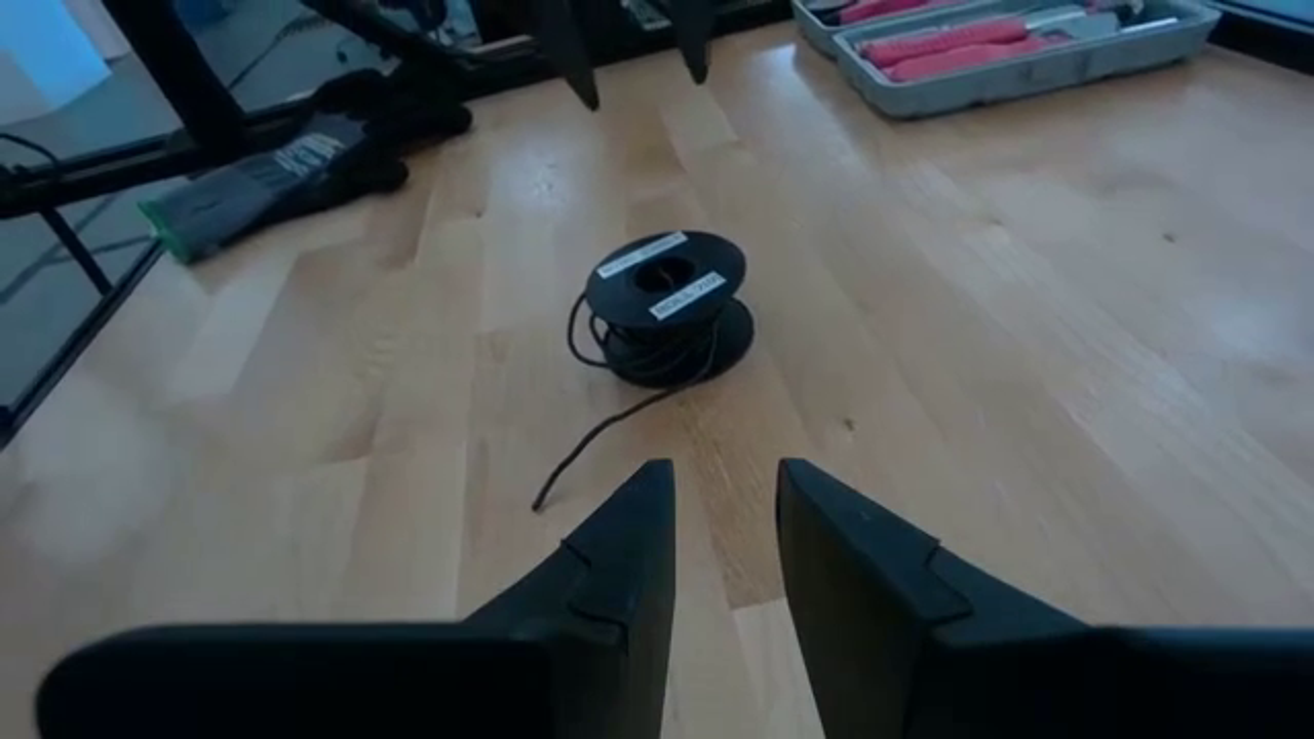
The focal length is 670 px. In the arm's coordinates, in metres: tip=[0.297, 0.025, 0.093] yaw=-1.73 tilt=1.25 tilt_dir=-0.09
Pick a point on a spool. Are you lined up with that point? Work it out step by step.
Spool: at (664, 304)
Where the gripper would land, going straight down: (777, 737)
Offset right in the image ~ -0.023 m
Offset up in the image ~ 0.148 m
Image right, in the arm's axes = (cos(yaw), sin(yaw)) = (cos(-1.73), sin(-1.73)) = (-0.159, -0.987)
Image up, in the arm's axes = (-sin(yaw), cos(yaw)) = (0.987, -0.159)
Move = offset right * image right + offset up * image up = -0.023 * (-0.159, -0.987) + 0.148 * (0.987, -0.159) = (0.150, -0.001) m
Goal = tip + move = (0.297, 0.025) + (0.150, -0.001) = (0.447, 0.024) m
Length of the move = sqrt(0.150**2 + (-0.001)**2) = 0.150 m
Lined up (within 0.02 m)? 0.150 >= 0.02, so no
